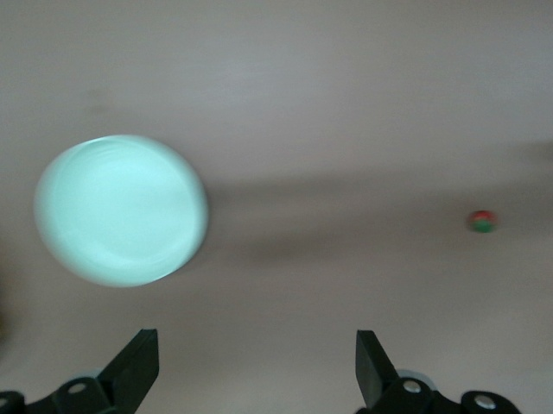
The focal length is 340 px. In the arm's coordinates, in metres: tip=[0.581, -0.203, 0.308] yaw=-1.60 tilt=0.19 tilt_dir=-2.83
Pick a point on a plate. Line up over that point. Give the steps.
Plate: at (120, 211)
Going straight down, the gripper lands at: (256, 195)
Offset right in the image ~ -0.186 m
Offset up in the image ~ -0.015 m
Image right, in the arm's axes = (cos(yaw), sin(yaw)) = (cos(-1.60), sin(-1.60)) = (-0.029, -1.000)
Image up, in the arm's axes = (-sin(yaw), cos(yaw)) = (1.000, -0.029)
Move = offset right * image right + offset up * image up = -0.186 * (-0.029, -1.000) + (-0.015) * (1.000, -0.029) = (-0.010, 0.186) m
Target = tip + move = (0.581, -0.203) + (-0.010, 0.186) = (0.571, -0.017) m
Length of the move = sqrt((-0.010)**2 + 0.186**2) = 0.186 m
Lined up before moving (within 0.02 m)? 0.186 >= 0.02, so no
